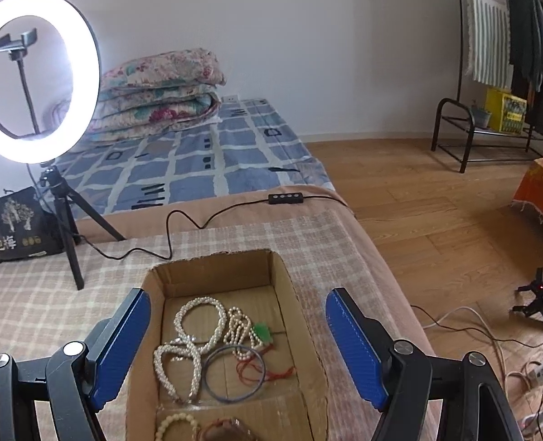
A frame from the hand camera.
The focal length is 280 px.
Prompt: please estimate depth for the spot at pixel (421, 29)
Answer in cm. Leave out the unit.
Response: 129.4

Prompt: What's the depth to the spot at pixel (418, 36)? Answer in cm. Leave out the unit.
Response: 132.1

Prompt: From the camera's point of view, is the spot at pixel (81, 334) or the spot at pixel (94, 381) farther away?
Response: spot at pixel (81, 334)

